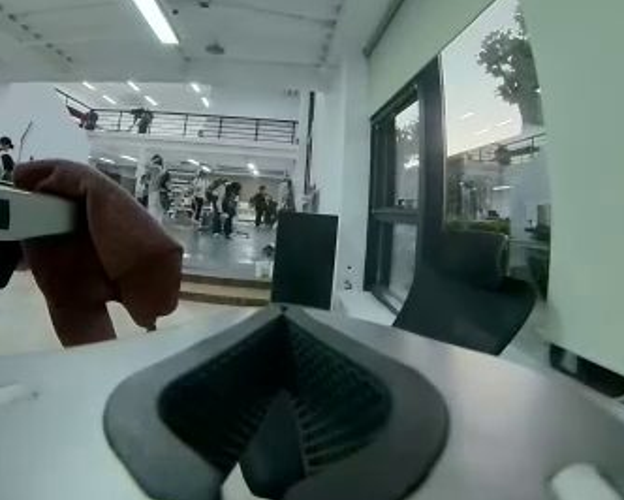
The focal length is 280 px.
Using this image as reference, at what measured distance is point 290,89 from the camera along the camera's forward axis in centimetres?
324.5

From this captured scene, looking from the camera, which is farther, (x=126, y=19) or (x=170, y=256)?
(x=126, y=19)

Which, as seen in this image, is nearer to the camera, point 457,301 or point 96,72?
point 457,301

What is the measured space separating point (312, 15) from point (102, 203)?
9.580ft

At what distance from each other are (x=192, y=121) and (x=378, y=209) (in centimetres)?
315.1

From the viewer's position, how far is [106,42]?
2.311m

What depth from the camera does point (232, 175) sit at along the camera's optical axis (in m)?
3.913

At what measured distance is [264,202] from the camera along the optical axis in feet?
12.499

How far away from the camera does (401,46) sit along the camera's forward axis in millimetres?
1560

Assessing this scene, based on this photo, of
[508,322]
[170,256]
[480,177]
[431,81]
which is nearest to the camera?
[170,256]

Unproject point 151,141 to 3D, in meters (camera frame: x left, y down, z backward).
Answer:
(2.436, -1.526, -3.652)

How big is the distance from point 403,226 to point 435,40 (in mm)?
1364

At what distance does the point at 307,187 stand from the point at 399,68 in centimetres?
237.8

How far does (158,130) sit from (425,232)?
4.037 m

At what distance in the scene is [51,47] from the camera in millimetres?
2245

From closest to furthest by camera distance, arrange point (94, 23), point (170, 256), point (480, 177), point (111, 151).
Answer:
point (170, 256) < point (480, 177) < point (94, 23) < point (111, 151)

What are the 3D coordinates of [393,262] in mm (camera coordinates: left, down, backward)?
(-671, 114, -2359)

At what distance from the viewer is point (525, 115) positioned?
891 millimetres

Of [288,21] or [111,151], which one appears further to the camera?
[111,151]

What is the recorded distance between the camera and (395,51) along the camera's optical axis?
166.0 cm

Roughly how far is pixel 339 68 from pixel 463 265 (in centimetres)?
249.2

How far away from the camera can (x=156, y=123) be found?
144.75 inches

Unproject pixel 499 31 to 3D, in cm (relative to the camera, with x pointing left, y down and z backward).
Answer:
(-86.9, -90.1, -88.8)
